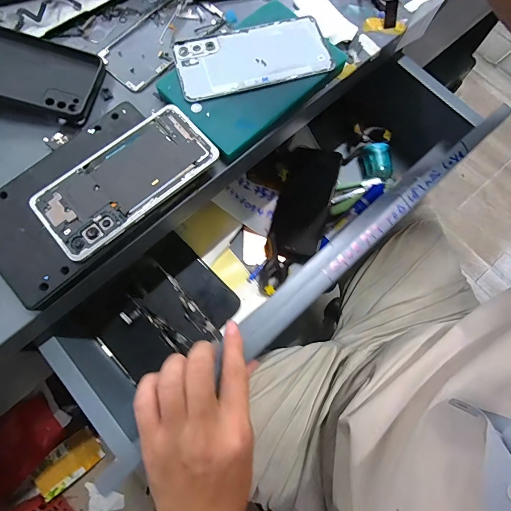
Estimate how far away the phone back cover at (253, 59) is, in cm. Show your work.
Edges: (178, 74), (323, 42)
Real size across the line of sight ≈ 15.0 cm
Size in pixels = √((323 - 178)² + (74 - 42)²) = 148 px
Focal length ≈ 320 px
Distance = focal length × real size / size in pixels = 320 × 15.0 / 148 = 32.4 cm
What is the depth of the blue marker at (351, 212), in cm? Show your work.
Edges: (320, 241), (384, 183)
Real size across the line of sight ≈ 11.9 cm
Size in pixels = √((384 - 320)² + (241 - 183)²) = 86 px
Distance = focal length × real size / size in pixels = 320 × 11.9 / 86 = 44.3 cm
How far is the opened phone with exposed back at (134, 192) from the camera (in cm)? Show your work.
Edges: (49, 233), (198, 128)
Real size across the line of sight ≈ 16.0 cm
Size in pixels = √((198 - 49)² + (233 - 128)²) = 182 px
Distance = focal length × real size / size in pixels = 320 × 16.0 / 182 = 28.1 cm
